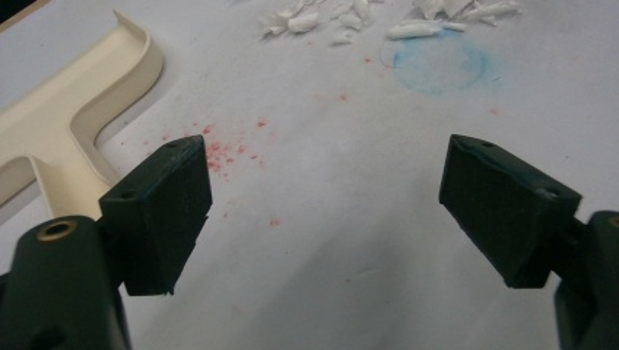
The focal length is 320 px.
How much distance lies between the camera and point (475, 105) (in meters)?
0.144

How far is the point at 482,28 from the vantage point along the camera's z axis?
167mm

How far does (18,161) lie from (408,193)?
201mm

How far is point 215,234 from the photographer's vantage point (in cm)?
14.0

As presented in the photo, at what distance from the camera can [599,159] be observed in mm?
119

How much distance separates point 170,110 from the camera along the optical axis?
0.628 ft

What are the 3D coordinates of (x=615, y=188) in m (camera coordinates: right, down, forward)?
(0.110, 0.005, 0.112)

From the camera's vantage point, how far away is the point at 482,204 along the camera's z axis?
0.084 meters

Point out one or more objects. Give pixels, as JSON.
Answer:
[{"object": "dustpan", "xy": [64, 131]}]

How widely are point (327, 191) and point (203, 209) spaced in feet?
0.188

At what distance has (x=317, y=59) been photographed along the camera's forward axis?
0.604 feet

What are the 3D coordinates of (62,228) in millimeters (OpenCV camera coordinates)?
(-54, 12, 69)

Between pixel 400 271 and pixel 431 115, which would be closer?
pixel 400 271

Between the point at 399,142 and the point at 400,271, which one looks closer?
the point at 400,271

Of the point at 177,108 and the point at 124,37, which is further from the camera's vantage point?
the point at 124,37

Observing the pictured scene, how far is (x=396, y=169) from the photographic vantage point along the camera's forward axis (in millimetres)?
136

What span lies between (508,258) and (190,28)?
0.808ft

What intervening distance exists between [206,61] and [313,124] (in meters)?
0.099
